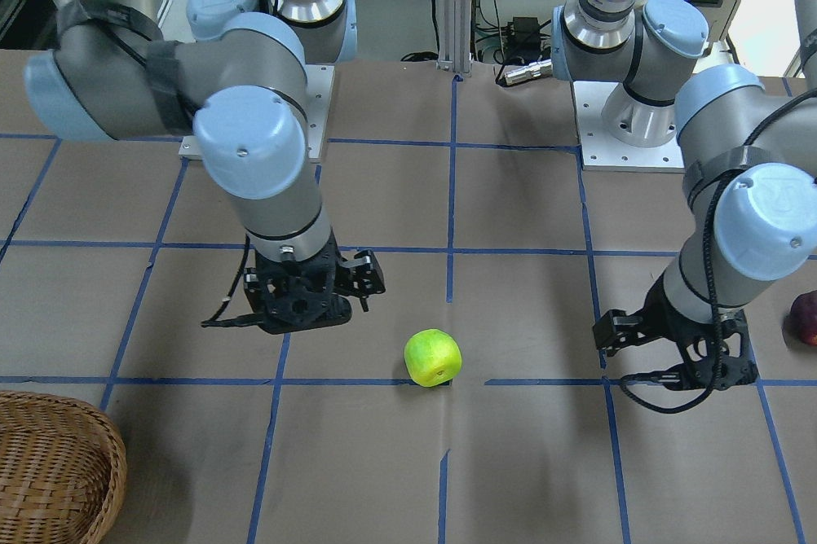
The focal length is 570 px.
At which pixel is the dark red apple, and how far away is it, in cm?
(814, 318), 86.5 cm
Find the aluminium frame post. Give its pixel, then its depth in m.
(455, 15), 1.088 m
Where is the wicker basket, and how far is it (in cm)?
(48, 473), 74.3 cm
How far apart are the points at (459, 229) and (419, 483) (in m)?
0.434
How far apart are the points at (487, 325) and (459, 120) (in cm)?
45.9
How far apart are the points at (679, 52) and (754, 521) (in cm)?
72.7
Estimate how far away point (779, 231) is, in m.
0.393
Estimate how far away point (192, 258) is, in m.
0.940
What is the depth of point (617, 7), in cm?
83.3
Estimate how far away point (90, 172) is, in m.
1.022
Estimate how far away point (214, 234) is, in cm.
95.7
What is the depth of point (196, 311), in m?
0.895
